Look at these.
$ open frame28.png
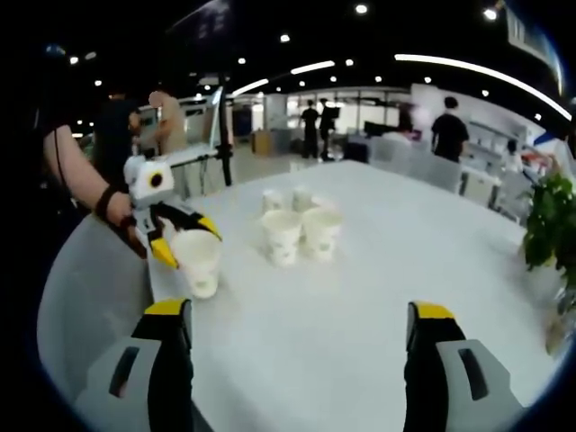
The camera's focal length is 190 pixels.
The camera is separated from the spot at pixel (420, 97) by 11ft.
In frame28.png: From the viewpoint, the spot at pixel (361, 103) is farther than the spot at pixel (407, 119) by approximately 7ft.
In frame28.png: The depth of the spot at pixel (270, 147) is 16ft.
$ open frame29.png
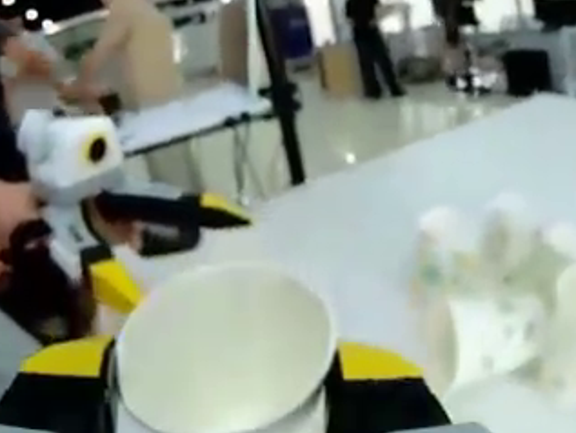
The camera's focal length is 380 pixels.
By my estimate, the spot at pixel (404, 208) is 2ft from the camera.
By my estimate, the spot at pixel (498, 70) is 14ft from the camera.
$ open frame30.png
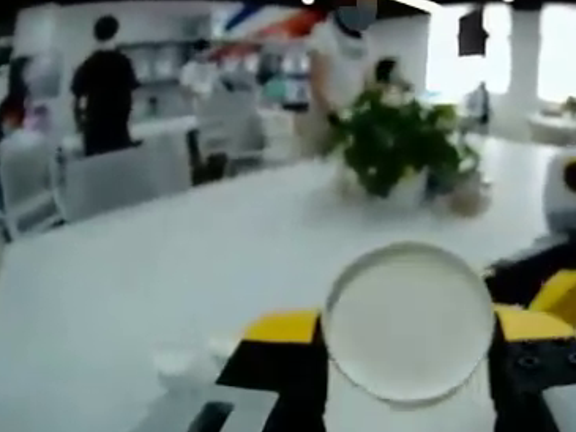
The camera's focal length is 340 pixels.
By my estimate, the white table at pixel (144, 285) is 2ft from the camera.
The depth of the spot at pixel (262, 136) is 8ft.
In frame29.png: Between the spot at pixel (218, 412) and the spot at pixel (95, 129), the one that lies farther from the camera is the spot at pixel (95, 129).
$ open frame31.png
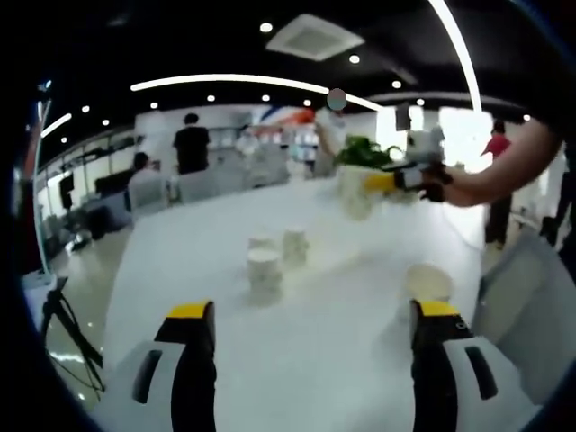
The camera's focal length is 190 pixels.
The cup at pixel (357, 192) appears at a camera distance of 1ft.
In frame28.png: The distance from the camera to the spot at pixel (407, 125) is 7ft.
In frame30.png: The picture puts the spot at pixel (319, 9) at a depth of 18ft.
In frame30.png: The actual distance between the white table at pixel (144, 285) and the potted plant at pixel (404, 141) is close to 2ft.
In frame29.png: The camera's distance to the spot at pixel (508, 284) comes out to 1ft.
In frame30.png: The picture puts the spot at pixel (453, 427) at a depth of 1ft.
